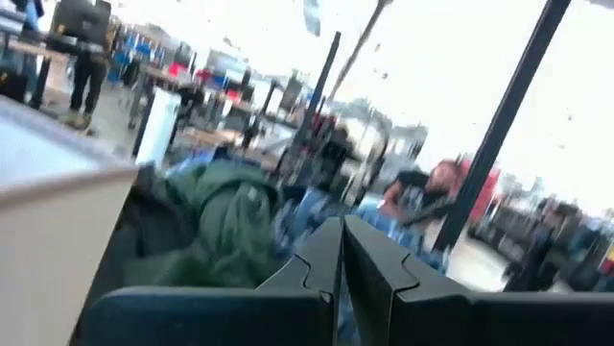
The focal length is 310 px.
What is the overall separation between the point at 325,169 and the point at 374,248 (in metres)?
0.539

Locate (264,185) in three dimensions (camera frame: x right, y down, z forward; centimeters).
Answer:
(-6.6, 1.2, 45.8)

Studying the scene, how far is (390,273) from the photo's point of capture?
65mm

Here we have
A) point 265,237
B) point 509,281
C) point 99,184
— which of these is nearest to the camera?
point 99,184

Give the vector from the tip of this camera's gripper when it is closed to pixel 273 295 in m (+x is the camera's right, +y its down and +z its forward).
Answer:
(-0.014, -0.006, -0.075)

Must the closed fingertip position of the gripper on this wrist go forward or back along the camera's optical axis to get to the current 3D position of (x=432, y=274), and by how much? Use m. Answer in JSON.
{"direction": "back", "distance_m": 0.044}

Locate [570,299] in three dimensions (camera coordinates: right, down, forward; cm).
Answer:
(3.0, 1.4, 3.5)

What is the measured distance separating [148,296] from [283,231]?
41.8cm

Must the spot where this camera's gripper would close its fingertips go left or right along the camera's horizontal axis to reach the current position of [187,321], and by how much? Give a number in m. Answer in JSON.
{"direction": "left", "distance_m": 0.024}

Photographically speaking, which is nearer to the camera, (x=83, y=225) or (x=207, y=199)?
(x=83, y=225)

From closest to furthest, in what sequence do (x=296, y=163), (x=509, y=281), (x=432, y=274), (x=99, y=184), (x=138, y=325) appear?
1. (x=138, y=325)
2. (x=432, y=274)
3. (x=99, y=184)
4. (x=296, y=163)
5. (x=509, y=281)

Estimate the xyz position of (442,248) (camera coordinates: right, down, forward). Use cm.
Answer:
(33.6, 18.0, 78.1)

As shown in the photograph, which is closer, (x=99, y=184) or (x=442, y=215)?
(x=99, y=184)

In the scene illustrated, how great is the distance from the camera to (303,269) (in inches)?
2.64

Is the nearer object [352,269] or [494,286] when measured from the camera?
[352,269]

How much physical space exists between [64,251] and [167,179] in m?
0.321

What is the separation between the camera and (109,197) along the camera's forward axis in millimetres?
168

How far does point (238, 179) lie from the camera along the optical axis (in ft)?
1.458

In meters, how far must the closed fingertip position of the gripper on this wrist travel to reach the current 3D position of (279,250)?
0.317

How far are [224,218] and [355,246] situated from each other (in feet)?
1.093

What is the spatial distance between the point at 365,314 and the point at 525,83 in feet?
2.660

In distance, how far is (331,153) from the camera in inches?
24.93

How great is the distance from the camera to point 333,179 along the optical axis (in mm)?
600

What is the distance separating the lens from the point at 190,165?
1.639 feet

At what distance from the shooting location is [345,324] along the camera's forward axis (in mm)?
428

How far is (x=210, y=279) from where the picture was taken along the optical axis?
0.328 meters

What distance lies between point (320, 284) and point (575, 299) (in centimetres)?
3.8
